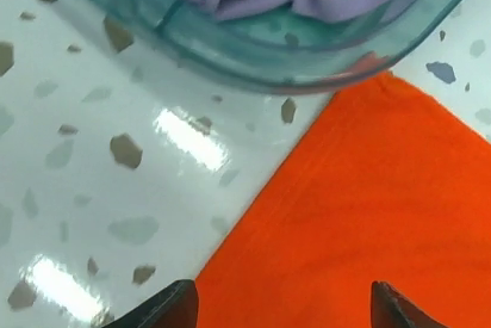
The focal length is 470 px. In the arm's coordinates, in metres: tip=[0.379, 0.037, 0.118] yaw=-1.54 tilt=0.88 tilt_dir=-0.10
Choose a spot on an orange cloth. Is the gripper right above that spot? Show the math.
Orange cloth: at (391, 193)
Spot straight below the gripper: (258, 266)
Offset right in the picture ≈ 0.076 m
Offset up in the picture ≈ 0.041 m
Picture right, in the arm's axes = (cos(yaw), sin(yaw)) = (cos(-1.54), sin(-1.54)) = (0.031, -1.000)
Picture up, in the arm's axes = (-sin(yaw), cos(yaw)) = (1.000, 0.031)
Move = offset right × picture right + offset up × picture up = 0.076 × (0.031, -1.000) + 0.041 × (1.000, 0.031) = (0.043, -0.075) m
Target = tip + move = (0.379, 0.037) + (0.043, -0.075) = (0.422, -0.038) m
Length of the move = √(0.043² + (-0.075)²) = 0.086 m
Lined up (within 0.02 m)? 0.086 ≥ 0.02, so no
